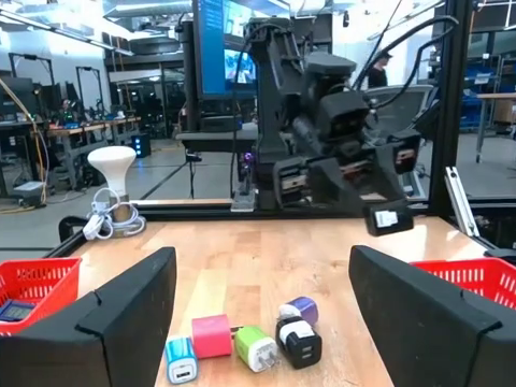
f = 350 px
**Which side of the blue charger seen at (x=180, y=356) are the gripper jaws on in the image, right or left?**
right

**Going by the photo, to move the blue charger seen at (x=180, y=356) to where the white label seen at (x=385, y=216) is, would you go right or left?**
right

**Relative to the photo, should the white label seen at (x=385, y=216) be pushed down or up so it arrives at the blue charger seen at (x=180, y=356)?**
down

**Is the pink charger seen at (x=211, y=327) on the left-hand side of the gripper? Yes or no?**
yes

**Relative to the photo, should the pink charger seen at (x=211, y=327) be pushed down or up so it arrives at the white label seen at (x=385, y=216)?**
up

